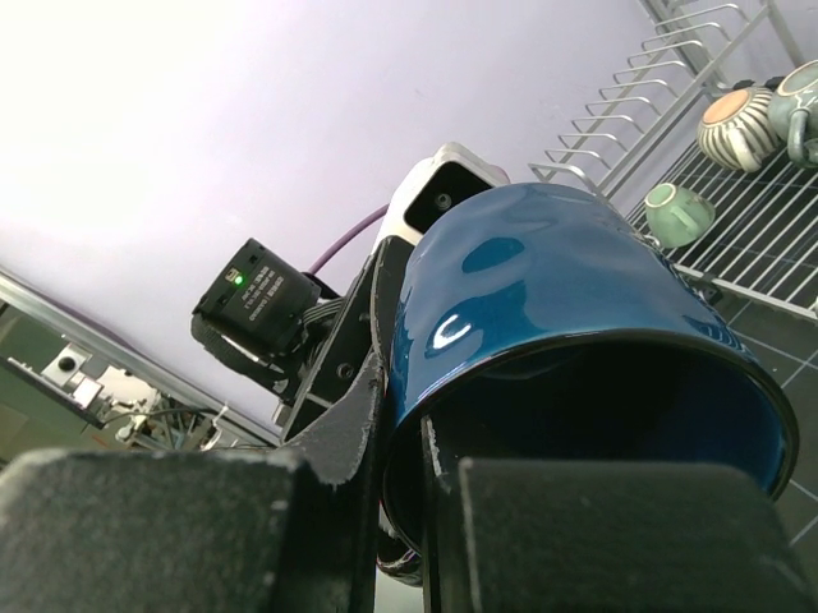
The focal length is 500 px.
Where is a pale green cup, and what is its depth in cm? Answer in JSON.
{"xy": [680, 216], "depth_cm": 65.1}
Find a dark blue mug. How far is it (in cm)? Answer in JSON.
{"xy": [546, 325], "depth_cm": 9.8}
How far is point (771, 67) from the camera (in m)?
0.779
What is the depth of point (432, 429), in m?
0.092
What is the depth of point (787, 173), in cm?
65.2
